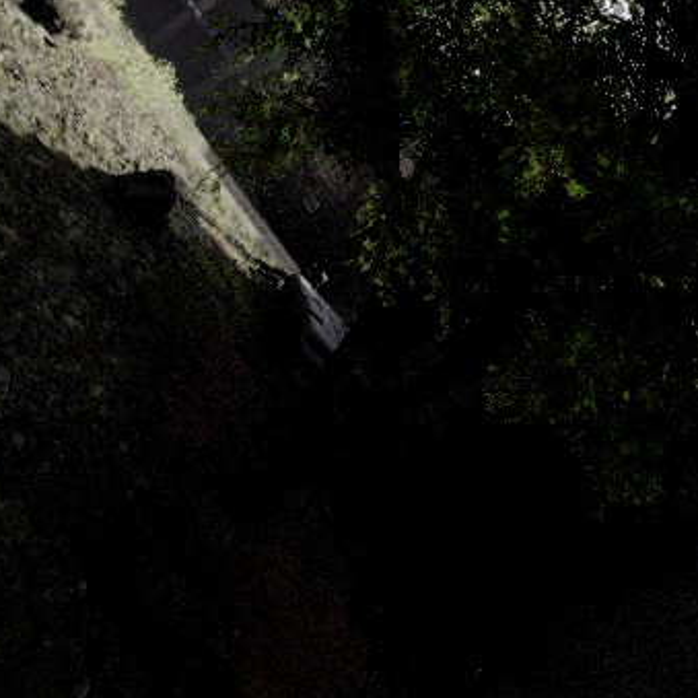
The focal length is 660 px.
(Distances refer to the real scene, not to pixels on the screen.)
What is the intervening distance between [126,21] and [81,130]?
1238 centimetres

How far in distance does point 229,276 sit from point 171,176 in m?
3.35

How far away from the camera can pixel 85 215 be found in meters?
9.45

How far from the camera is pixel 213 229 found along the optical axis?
15.4 m

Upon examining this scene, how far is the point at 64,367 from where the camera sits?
6989 millimetres

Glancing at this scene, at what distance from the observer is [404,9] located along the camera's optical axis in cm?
510

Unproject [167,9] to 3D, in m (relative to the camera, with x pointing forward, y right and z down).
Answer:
(23.73, -7.10, -13.28)

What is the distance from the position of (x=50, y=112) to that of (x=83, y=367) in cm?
548

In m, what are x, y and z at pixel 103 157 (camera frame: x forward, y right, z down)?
(11.21, -4.44, -3.49)

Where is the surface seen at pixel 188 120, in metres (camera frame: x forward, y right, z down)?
(20.48, -5.33, -7.58)

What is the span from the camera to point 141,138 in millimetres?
14184

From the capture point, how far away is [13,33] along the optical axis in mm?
10588

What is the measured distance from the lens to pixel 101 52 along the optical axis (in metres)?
14.8

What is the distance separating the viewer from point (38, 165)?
29.2 feet

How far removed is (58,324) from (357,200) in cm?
2145

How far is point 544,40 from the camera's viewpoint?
5007mm
